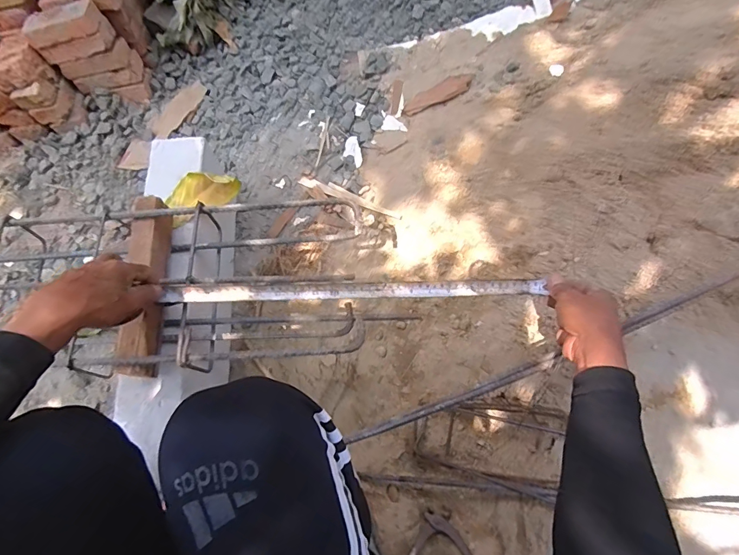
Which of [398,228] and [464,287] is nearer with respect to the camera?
[464,287]

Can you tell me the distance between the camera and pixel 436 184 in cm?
83.9

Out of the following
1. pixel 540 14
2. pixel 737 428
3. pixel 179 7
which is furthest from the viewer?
pixel 179 7

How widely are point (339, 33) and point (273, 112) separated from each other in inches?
10.98

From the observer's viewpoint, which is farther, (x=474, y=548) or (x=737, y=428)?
(x=474, y=548)

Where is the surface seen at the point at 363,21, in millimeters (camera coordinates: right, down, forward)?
(-14, -648, 1012)

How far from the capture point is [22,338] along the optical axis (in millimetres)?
354

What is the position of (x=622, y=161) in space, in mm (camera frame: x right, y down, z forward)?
(446, -205, 707)

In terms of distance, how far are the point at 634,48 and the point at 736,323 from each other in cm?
53.4

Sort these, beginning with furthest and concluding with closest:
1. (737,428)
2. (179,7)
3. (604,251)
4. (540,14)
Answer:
(179,7) → (540,14) → (604,251) → (737,428)

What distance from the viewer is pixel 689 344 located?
21.90 inches

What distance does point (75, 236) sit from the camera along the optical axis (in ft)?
2.948

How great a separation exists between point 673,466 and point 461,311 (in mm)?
370

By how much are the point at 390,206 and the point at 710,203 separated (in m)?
0.527

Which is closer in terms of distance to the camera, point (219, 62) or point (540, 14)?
point (540, 14)

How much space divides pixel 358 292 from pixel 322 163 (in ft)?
1.538

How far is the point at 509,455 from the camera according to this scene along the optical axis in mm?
623

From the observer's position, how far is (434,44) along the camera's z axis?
0.946 m

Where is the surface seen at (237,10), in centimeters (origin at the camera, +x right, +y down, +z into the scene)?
(-35.3, -70.9, 105.8)

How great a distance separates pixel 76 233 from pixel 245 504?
2.899ft

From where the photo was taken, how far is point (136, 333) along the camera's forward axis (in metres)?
0.536

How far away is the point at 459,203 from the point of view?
2.687ft

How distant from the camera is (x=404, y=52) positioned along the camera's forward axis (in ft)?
3.123
